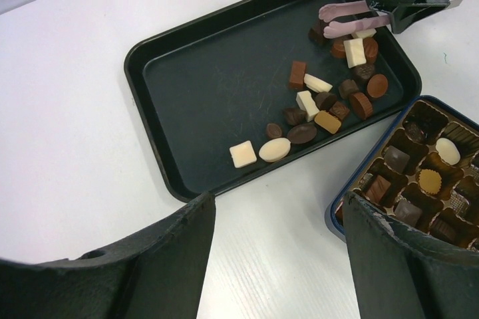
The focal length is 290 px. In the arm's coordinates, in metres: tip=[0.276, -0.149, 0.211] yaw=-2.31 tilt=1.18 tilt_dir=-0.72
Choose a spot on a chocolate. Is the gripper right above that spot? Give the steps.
Chocolate: at (301, 134)
Where the gripper would land: (289, 226)
Gap right in the picture: about 0.018 m
Gap up in the picture: about 0.108 m
Picture right, in the arm's axes = (cos(yaw), sin(yaw)) = (cos(-2.31), sin(-2.31)) = (-0.674, -0.739)
Picture up, in the arm's axes = (-sin(yaw), cos(yaw)) = (0.739, -0.674)
Move = gap right * picture right + gap up * picture up = 0.018 * (-0.674, -0.739) + 0.108 * (0.739, -0.674) = (0.068, -0.086) m
New position = tip + move = (0.276, -0.149) + (0.068, -0.086) = (0.344, -0.235) m
Distance to move = sqrt(0.068^2 + (-0.086)^2) = 0.110 m
Lined up (within 0.02 m)? 0.110 >= 0.02, so no
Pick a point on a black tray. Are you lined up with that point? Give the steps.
Black tray: at (207, 70)
Where the gripper would land: (289, 226)
Gap right in the picture: about -0.110 m
Gap up in the picture: about 0.212 m
Picture right, in the arm's axes = (cos(yaw), sin(yaw)) = (cos(-2.31), sin(-2.31)) = (-0.674, -0.739)
Picture up, in the arm's axes = (-sin(yaw), cos(yaw)) = (0.739, -0.674)
Move = gap right * picture right + gap up * picture up = -0.110 * (-0.674, -0.739) + 0.212 * (0.739, -0.674) = (0.231, -0.062) m
New position = tip + move = (0.276, -0.149) + (0.231, -0.062) = (0.507, -0.211) m
Distance to move = sqrt(0.231^2 + (-0.062)^2) = 0.239 m
Lined up (within 0.02 m)? 0.239 >= 0.02, so no
